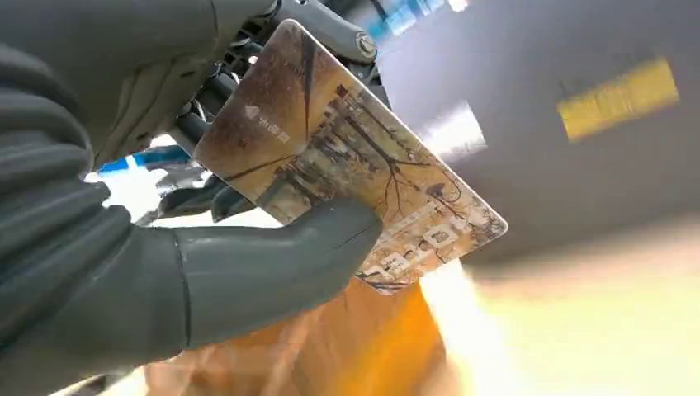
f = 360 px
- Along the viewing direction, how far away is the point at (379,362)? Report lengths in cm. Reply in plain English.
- I'd estimate 20 cm.
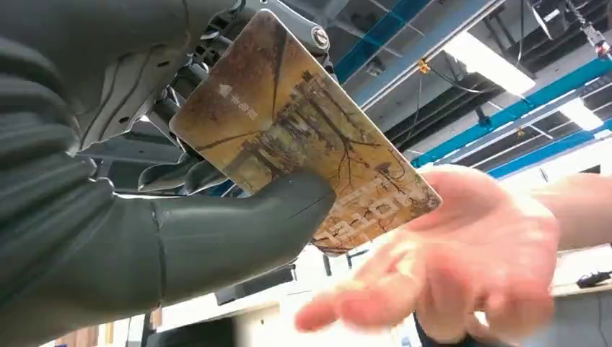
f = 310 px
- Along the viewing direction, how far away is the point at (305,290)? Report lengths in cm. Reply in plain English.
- I'd estimate 42 cm.
